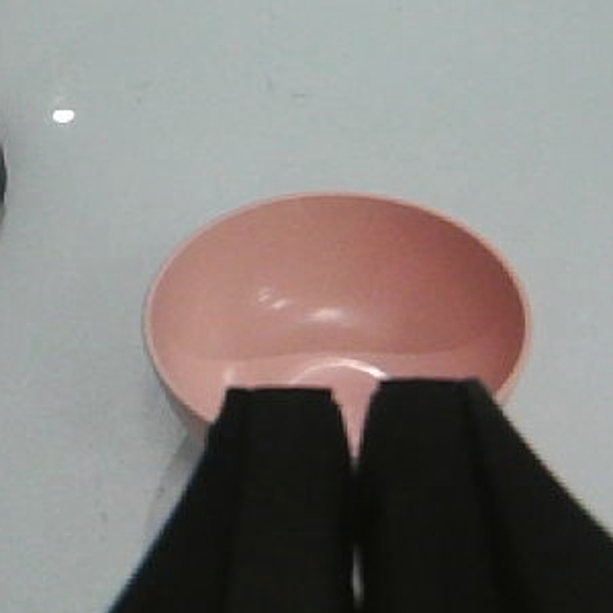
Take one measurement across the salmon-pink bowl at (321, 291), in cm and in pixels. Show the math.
Real size: about 13.3 cm
Edges: (145, 311), (527, 330)
Size in the image = sqrt((527 - 145)^2 + (330 - 311)^2) = 382 px
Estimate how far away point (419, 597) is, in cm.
8.2
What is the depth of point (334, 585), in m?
0.082
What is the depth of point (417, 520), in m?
0.090
